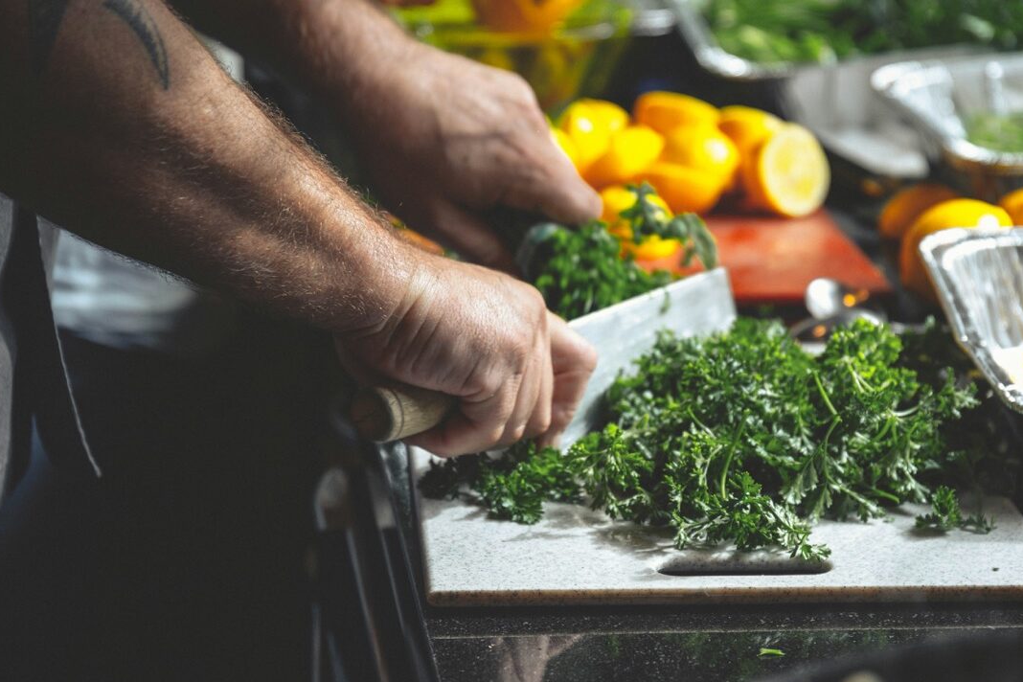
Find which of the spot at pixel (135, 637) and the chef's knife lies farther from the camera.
The spot at pixel (135, 637).
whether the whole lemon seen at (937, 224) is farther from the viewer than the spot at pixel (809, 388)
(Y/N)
Y.
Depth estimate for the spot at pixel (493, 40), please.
1.60 m.
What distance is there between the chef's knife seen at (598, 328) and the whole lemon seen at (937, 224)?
0.31 m.
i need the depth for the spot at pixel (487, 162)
1.17 m.
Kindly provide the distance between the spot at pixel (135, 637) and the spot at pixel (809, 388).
0.61 m.
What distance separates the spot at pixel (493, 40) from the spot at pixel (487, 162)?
0.46 m.
